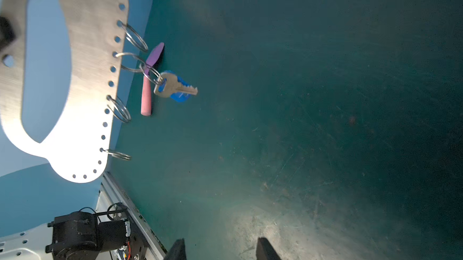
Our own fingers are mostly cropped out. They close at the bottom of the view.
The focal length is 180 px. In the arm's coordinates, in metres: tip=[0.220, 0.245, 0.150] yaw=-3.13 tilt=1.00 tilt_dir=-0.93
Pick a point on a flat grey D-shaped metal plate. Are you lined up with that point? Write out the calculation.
Flat grey D-shaped metal plate: at (86, 82)
Where the gripper would land if lowered vertically: (302, 222)
Offset right in the picture ~ -0.083 m
Offset up in the picture ~ 0.103 m
Picture right, in the arm's axes = (cos(yaw), sin(yaw)) = (cos(-3.13), sin(-3.13)) = (-1.000, -0.012)
Picture up, in the arm's axes = (-sin(yaw), cos(yaw)) = (0.012, -1.000)
Move = offset right * picture right + offset up * picture up = -0.083 * (-1.000, -0.012) + 0.103 * (0.012, -1.000) = (0.084, -0.102) m
Target = tip + move = (0.220, 0.245) + (0.084, -0.102) = (0.304, 0.143) m
Length of the move = sqrt(0.084**2 + (-0.102)**2) = 0.132 m
Lined up (within 0.02 m)? 0.132 >= 0.02, so no
